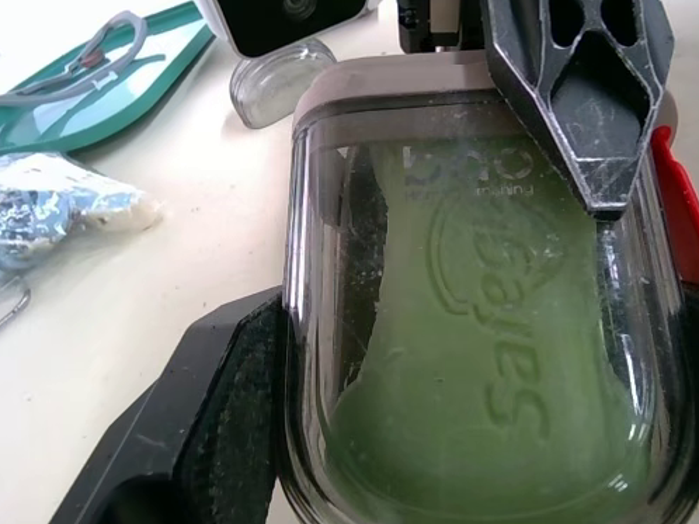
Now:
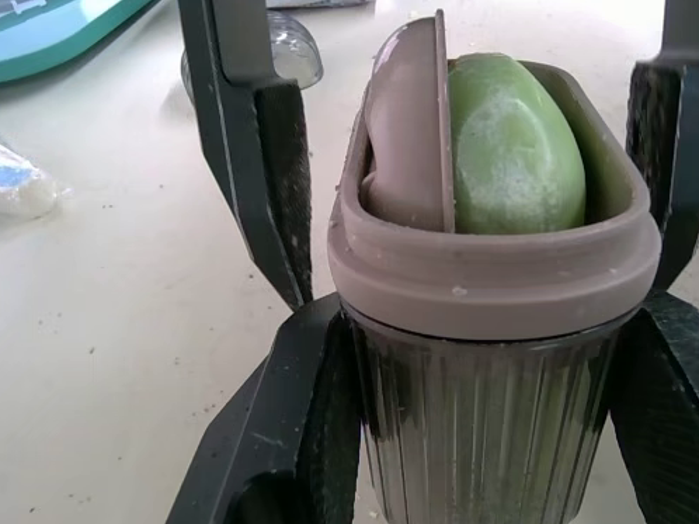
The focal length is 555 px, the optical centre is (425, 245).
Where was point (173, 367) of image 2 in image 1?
hidden
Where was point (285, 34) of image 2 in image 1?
[307, 50]
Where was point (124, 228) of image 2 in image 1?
[210, 220]
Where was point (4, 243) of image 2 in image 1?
[127, 250]
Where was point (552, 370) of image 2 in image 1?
on the gripper
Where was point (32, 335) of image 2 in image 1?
[161, 302]
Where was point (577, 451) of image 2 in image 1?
on the gripper
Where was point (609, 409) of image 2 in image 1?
on the gripper
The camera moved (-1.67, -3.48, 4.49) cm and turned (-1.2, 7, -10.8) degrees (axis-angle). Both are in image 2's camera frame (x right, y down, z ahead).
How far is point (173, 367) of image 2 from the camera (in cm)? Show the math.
Same point in image 1: hidden, so can't triangulate
Estimated depth: about 16.5 cm
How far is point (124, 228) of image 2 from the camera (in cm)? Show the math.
Same point in image 1: (210, 220)
Lens distortion: small
Corrected for the turn = (210, 220) rotated by (1.2, -7, 10.8) degrees = (138, 158)
Shift in y = 158 - 228 = -70 px
Pixels from centre = 158 - 245 = -87 px
Depth = (focal length * move down - pixels from centre * move ahead) / shift = (555 * (-3.48) - (-87) * 4.49) / (-70) = (-1931.4 - (-390.63)) / (-70) = -1540.77 / (-70) = 22.0 cm
